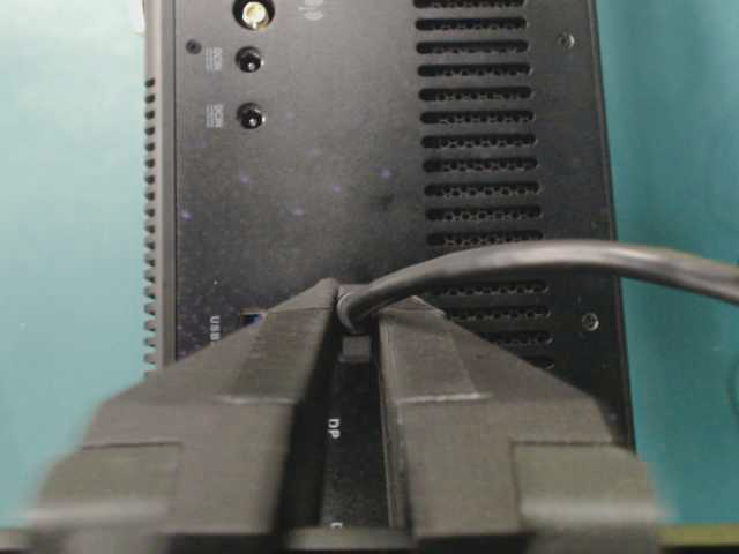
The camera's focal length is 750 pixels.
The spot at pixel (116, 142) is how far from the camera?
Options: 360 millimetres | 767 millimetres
360 millimetres
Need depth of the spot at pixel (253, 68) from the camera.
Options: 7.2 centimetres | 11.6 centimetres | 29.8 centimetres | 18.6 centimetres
18.6 centimetres
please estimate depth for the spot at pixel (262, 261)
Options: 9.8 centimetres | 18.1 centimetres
18.1 centimetres
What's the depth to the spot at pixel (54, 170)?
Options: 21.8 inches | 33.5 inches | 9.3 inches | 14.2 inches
14.2 inches
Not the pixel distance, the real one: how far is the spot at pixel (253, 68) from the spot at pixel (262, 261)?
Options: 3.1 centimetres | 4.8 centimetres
4.8 centimetres
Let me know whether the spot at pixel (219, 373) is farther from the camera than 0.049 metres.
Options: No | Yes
Yes
